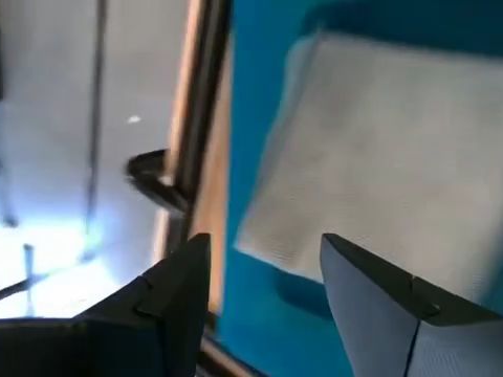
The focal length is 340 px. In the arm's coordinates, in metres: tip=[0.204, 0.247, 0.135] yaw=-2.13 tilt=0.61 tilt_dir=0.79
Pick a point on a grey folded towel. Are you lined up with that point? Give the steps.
Grey folded towel: at (405, 179)
Going straight down, the gripper lands at: (369, 185)
Error right in the picture ≈ 0.018 m
Error up in the picture ≈ 0.004 m
Picture right, in the arm's axes = (cos(yaw), sin(yaw)) = (cos(-2.13), sin(-2.13)) = (-0.531, -0.848)
Picture up, in the arm's axes = (-sin(yaw), cos(yaw)) = (0.848, -0.531)
Move = error right * picture right + error up * picture up = 0.018 * (-0.531, -0.848) + 0.004 * (0.848, -0.531) = (-0.006, -0.017) m
Goal = tip + move = (0.204, 0.247) + (-0.006, -0.017) = (0.198, 0.230) m
Length of the move = sqrt((-0.006)^2 + (-0.017)^2) = 0.018 m
Lined up (within 0.02 m)? 0.018 < 0.02, so yes
